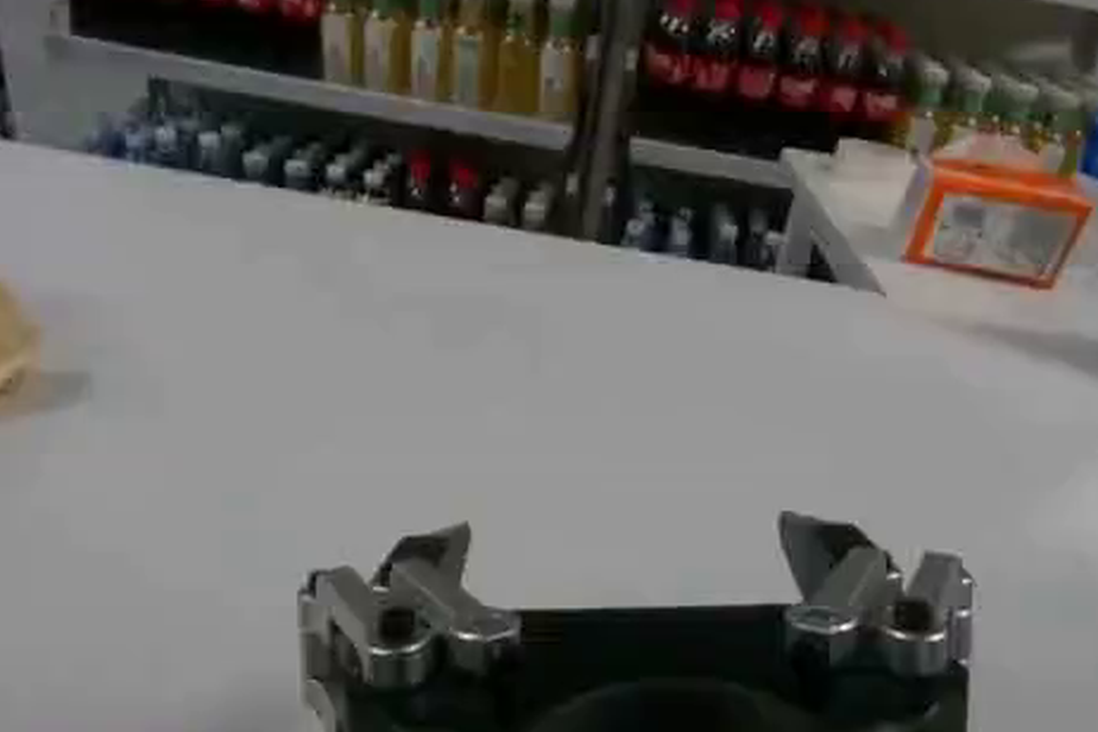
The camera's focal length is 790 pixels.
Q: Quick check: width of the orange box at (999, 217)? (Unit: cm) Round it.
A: roughly 10 centimeters
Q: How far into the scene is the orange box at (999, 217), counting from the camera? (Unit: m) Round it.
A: roughly 0.72 meters
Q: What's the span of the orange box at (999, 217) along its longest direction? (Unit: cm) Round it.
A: roughly 16 centimeters
